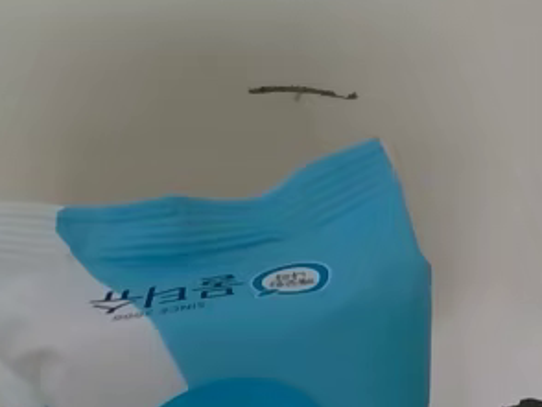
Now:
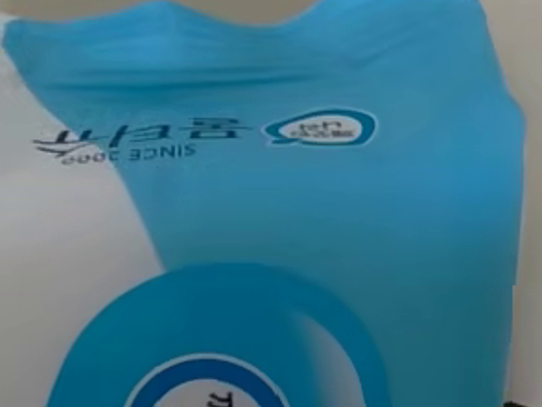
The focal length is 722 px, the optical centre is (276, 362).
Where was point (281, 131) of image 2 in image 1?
[263, 283]
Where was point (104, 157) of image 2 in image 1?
[141, 314]
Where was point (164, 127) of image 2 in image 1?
[182, 290]
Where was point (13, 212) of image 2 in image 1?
[81, 361]
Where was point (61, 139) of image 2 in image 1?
[108, 297]
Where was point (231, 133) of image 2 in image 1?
[229, 290]
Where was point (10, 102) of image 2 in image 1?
[68, 276]
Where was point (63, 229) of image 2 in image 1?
[116, 370]
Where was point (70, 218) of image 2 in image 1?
[121, 362]
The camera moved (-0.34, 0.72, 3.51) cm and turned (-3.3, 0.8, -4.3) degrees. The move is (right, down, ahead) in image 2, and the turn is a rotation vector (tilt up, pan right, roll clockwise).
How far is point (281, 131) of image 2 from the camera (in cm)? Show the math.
Same point in image 1: (263, 283)
Lens distortion: small
Corrected for the turn = (263, 283) rotated by (3.3, -0.8, 4.3) degrees = (260, 239)
Parallax in y = 239 - 131 = 108 px
Pixels from centre = 239 - 362 = -123 px
Depth = (focal length * move down - pixels from centre * move ahead) / parallax = (722 * 0.72 - (-123) * 3.51) / 108 = (519.84 - (-431.73)) / 108 = 951.57 / 108 = 8.8 cm
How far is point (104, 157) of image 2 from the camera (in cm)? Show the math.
Same point in image 1: (141, 314)
Lens distortion: small
Corrected for the turn = (141, 314) rotated by (3.3, -0.8, 4.3) degrees = (135, 261)
Parallax in y = 261 - 157 = 104 px
Pixels from centre = 261 - 362 = -101 px
Depth = (focal length * move down - pixels from centre * move ahead) / parallax = (722 * 0.72 - (-101) * 3.51) / 104 = (519.84 - (-354.51)) / 104 = 874.35 / 104 = 8.4 cm
